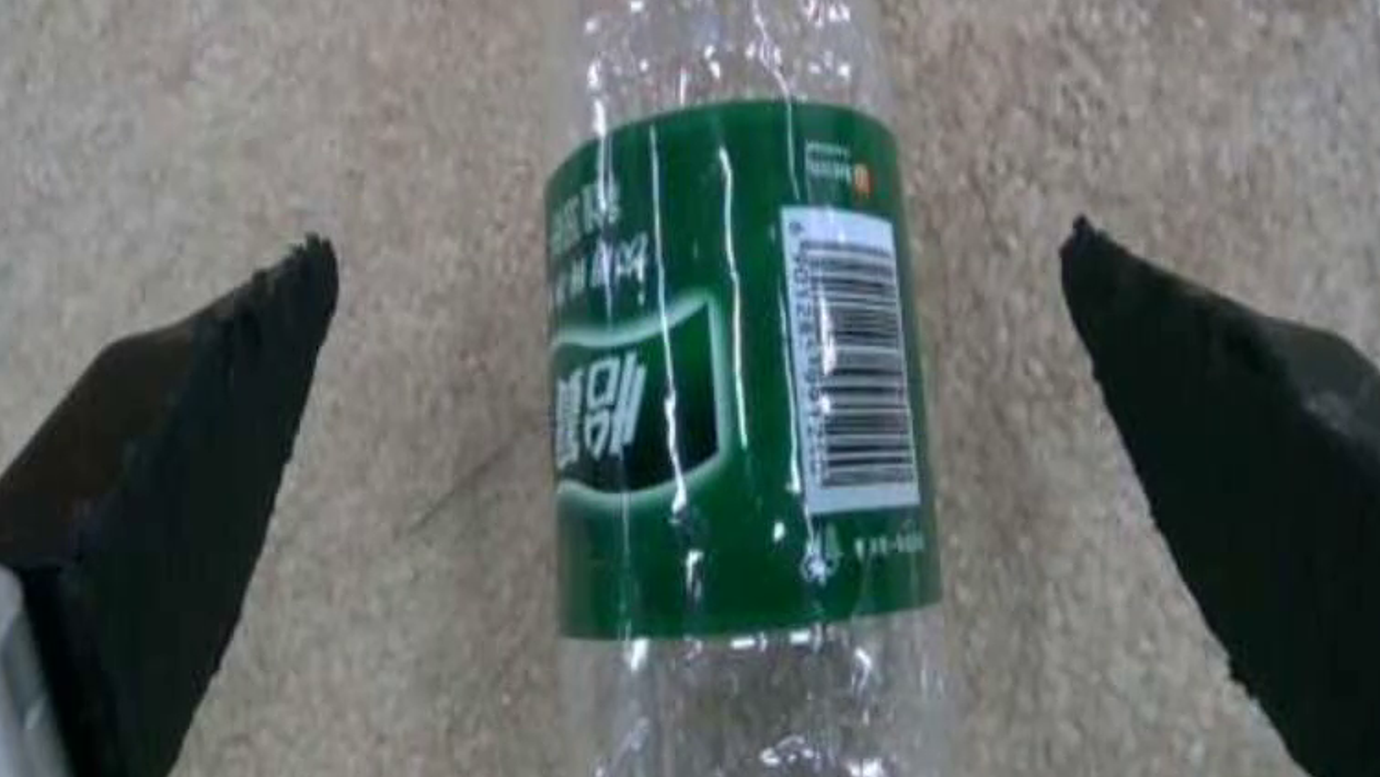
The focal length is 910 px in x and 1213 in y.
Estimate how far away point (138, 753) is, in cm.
7.8
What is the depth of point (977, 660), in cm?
15.9
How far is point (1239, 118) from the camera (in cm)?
17.0
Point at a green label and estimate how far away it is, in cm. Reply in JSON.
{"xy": [738, 385], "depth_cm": 11.9}
